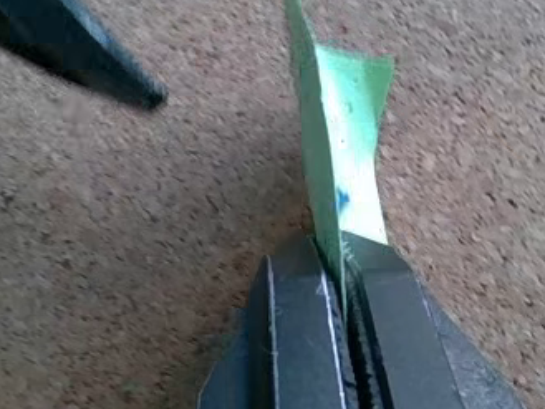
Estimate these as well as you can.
<question>how about pixel column 338, row 404, is it farther than 4 inches from the camera
(a) No
(b) Yes</question>
<answer>a</answer>
<question>Estimate how far from the lens pixel column 123, row 380 is.
(a) 10.3 inches
(b) 4.5 inches
(c) 6.8 inches
(d) 3.0 inches</question>
<answer>b</answer>
<question>Checking: how far is pixel column 335, row 280 from my camera right now?
(a) 5.5 inches
(b) 3.3 inches</question>
<answer>b</answer>
<question>Find the depth of pixel column 282, row 171.
(a) 15.2 inches
(b) 5.4 inches
(c) 9.0 inches
(d) 3.2 inches</question>
<answer>b</answer>
<question>How far is pixel column 419, row 12 from where the picture was taken?
(a) 6.2 inches
(b) 12.4 inches</question>
<answer>a</answer>
